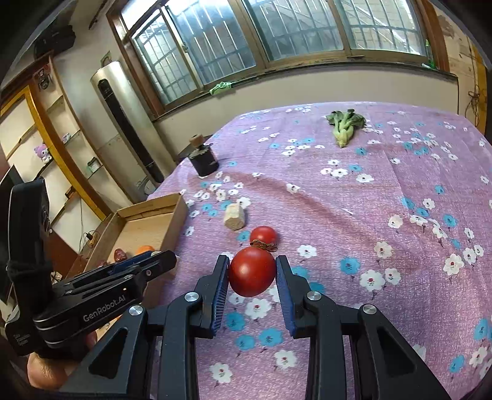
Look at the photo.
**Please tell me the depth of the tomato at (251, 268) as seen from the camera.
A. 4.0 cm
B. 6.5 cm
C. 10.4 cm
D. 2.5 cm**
C

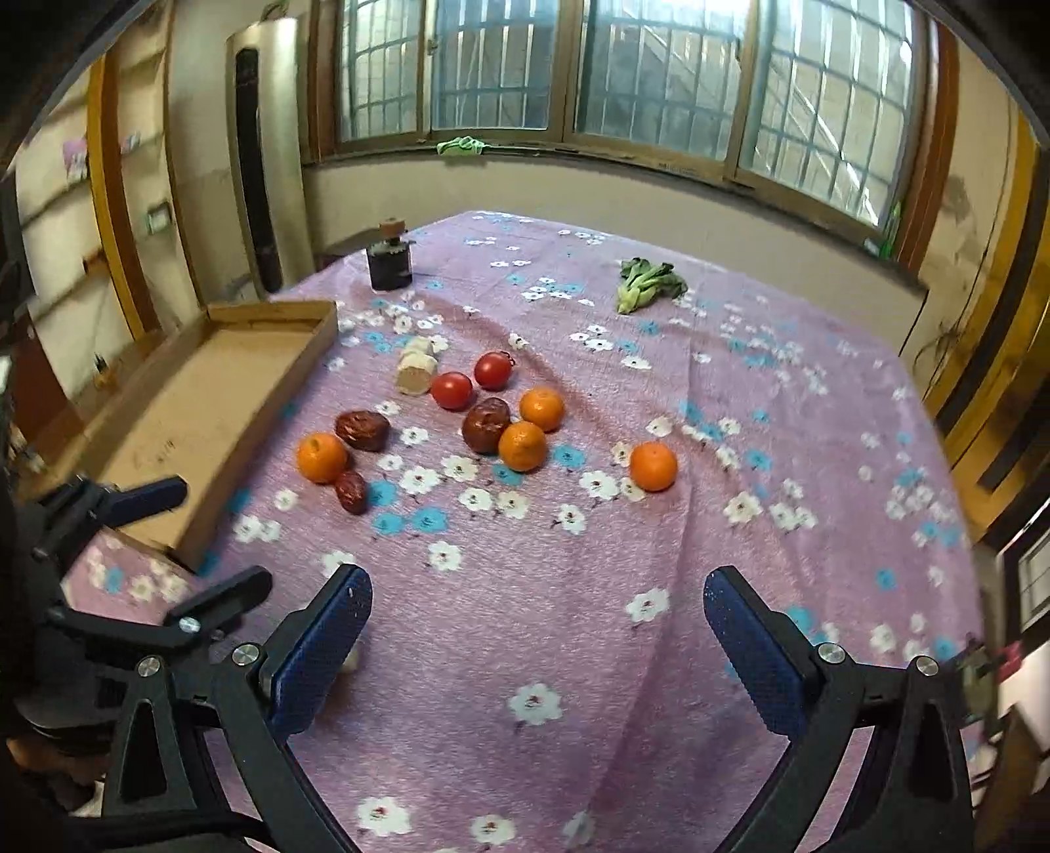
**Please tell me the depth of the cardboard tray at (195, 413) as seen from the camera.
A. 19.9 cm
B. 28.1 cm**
B

